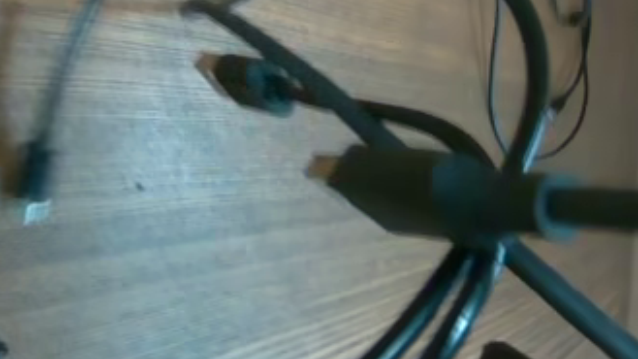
how far away is the spot at pixel x=439, y=82 from the camera in this shot
(Unit: centimetres)
Answer: 38 cm
Please report the distance between the lens and the spot at pixel x=406, y=16. (Unit: centimetres)
Answer: 35 cm
Next: the spot at pixel x=334, y=303 or the spot at pixel x=68, y=119, which is closer to the camera?
Answer: The spot at pixel x=68, y=119
Give the depth of the spot at pixel x=600, y=101 relative to the camera. (Unit: centimetres)
Answer: 67 cm
Say the depth of the spot at pixel x=489, y=30. (Unit: centimetres)
Answer: 44 cm
I'd like the distance from the camera to the spot at pixel x=291, y=270. (Unit: centimetres)
Answer: 29 cm
